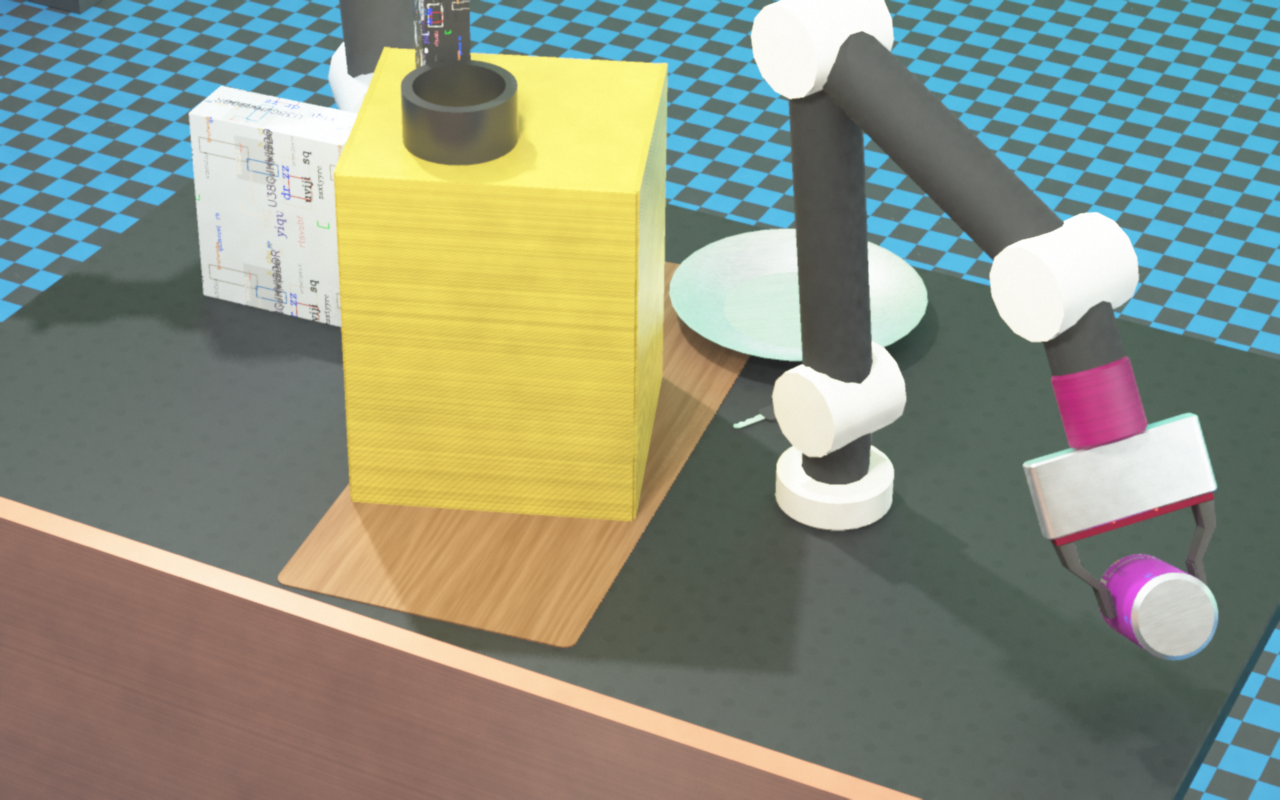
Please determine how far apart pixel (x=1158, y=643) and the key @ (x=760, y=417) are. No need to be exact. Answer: 0.5 metres.
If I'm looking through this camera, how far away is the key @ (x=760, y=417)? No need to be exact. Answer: 2.6 metres.
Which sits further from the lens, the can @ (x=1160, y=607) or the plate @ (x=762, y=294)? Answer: The plate.
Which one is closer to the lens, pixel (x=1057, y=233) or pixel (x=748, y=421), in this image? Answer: Pixel (x=1057, y=233).
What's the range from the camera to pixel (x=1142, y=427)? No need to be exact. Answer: 2.2 metres.
